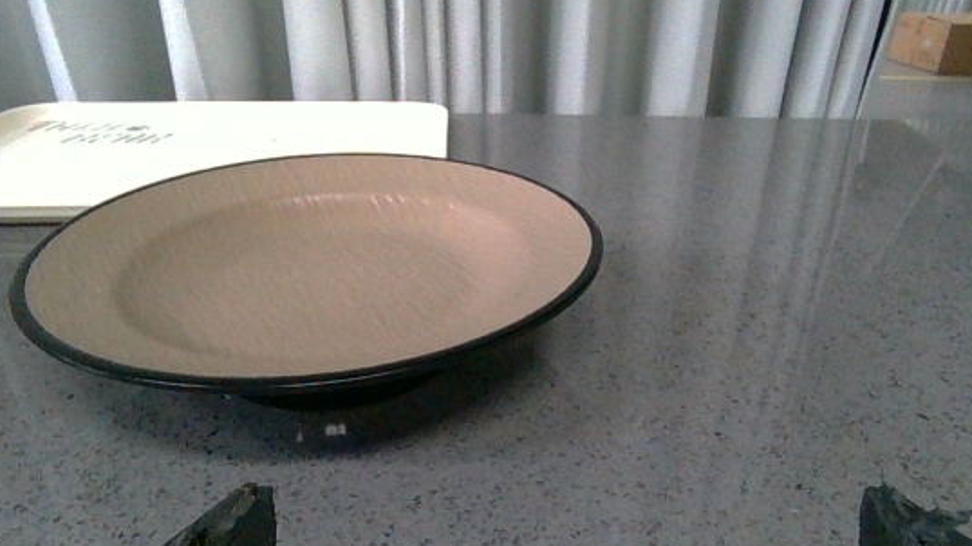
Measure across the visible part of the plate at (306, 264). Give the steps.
Physical size ≈ 20.2 cm
Edge pixels: (9, 296), (597, 268)
Size in the image = √((597 − 9)² + (296 − 268)²) = 589 px
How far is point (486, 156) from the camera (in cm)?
57.2
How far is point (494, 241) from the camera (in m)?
0.326
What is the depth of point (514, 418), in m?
0.265
